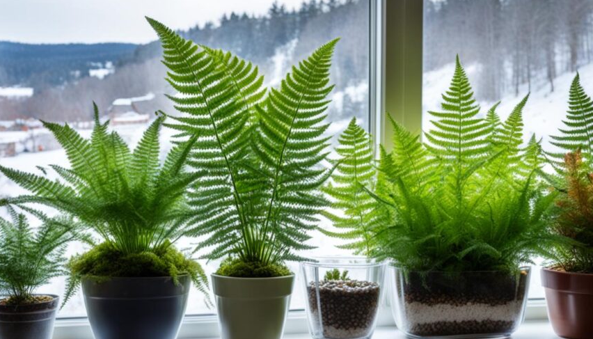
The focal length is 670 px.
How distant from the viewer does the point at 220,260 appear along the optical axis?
145 centimetres

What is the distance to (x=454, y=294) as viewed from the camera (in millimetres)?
1392

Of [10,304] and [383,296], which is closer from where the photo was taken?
[10,304]

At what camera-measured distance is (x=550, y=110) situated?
5.72 feet

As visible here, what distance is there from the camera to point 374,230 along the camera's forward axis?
1.43m

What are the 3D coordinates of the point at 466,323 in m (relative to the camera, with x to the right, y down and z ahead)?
(0.36, 0.33, 1.41)

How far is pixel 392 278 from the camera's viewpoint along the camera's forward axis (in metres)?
1.44

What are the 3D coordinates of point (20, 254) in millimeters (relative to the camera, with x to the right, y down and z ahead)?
(-524, 161, 1268)

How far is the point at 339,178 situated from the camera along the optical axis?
1447 mm

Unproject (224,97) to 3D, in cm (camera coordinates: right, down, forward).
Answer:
(-14, -14, 133)

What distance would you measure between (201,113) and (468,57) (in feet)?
2.46

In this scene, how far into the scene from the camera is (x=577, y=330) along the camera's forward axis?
1474 mm

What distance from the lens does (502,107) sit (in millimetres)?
1714

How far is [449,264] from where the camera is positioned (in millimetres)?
1380

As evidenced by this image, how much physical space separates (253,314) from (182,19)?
69 cm

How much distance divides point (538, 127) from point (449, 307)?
0.60m

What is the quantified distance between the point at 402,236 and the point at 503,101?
1.84ft

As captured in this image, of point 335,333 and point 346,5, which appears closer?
point 335,333

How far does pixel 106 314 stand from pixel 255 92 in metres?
0.54

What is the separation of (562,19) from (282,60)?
0.77 metres

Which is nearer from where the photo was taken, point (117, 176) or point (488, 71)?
point (117, 176)
